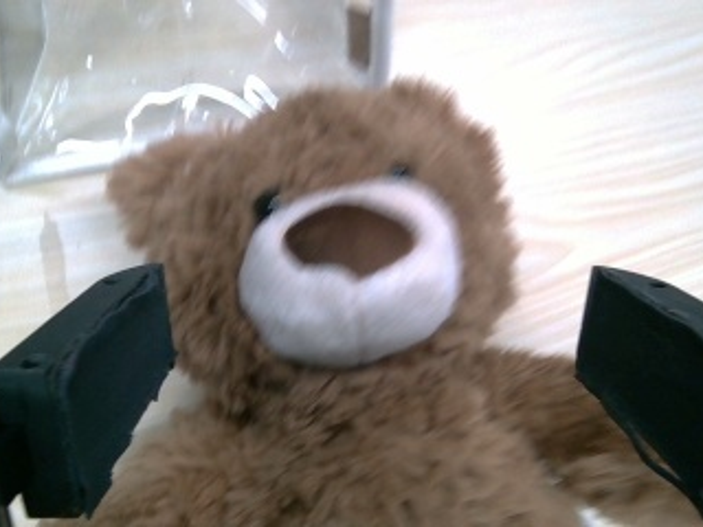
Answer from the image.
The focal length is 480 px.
Can you tell me which is farther away, the bear at 361,330 or the surface at 71,297? Tell me briefly.
The surface at 71,297, it's more distant.
How far away from the viewer does the surface at 501,34 sit? Tell me briefly.
About 30.9 cm.
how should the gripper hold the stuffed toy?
gently, around its soft body
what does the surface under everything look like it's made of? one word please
wood
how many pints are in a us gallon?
8 pints
What's the range from the camera to the surface at 163,407? Tell me briefly.
I'd estimate 21.4 cm.
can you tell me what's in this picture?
a fluffy brown teddy bear with a pale muzzle lies on a light wood-grain surface between two black gripper fingers, with something clear and shiny behind it.
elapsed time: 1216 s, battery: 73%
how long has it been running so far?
1216 seconds
